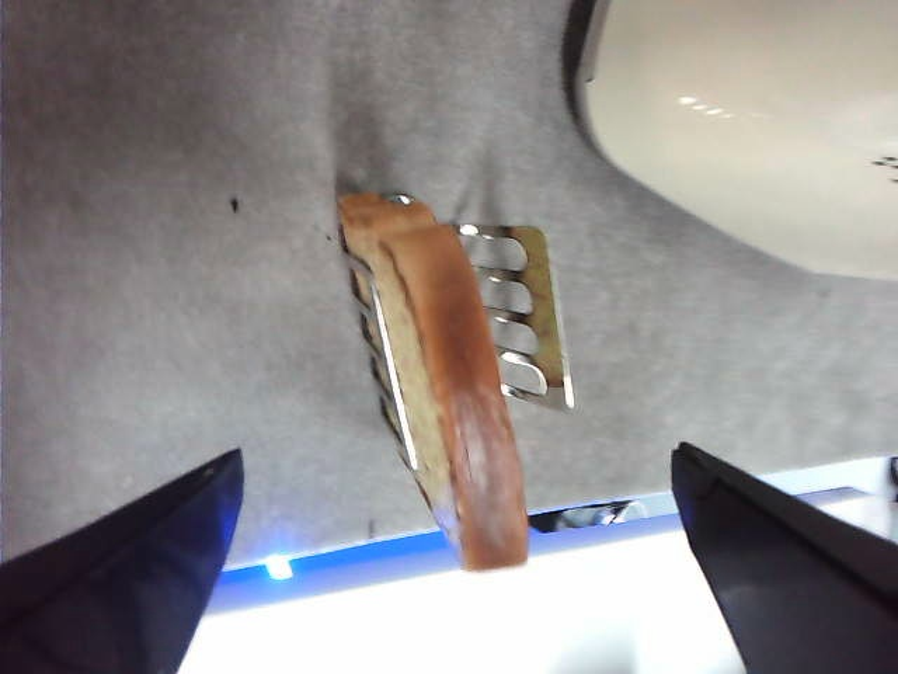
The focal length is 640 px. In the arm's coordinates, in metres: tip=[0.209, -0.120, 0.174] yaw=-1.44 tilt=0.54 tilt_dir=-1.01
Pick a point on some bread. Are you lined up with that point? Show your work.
Bread: at (469, 478)
Going straight down, the gripper lands at: (272, 360)
Offset right in the picture ~ 0.018 m
Offset up in the picture ~ -0.010 m
Picture right, in the arm's axes = (cos(yaw), sin(yaw)) = (cos(-1.44), sin(-1.44)) = (0.130, -0.991)
Picture up, in the arm's axes = (-sin(yaw), cos(yaw)) = (0.991, 0.130)
Move = offset right * picture right + offset up * picture up = 0.018 * (0.130, -0.991) + (-0.010) * (0.991, 0.130) = (-0.008, -0.019) m
New position = tip + move = (0.209, -0.120) + (-0.008, -0.019) = (0.201, -0.139) m
Distance to move = sqrt((-0.008)**2 + (-0.019)**2) = 0.021 m
Lined up (within 0.02 m)? 0.021 >= 0.02, so no
